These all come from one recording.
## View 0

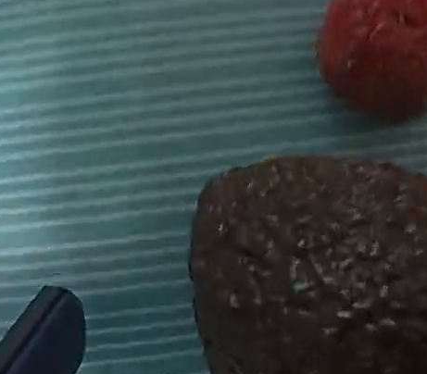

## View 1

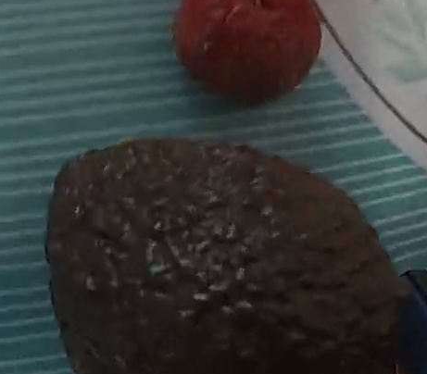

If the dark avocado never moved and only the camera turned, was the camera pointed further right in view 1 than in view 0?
yes
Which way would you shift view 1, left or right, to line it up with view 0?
right
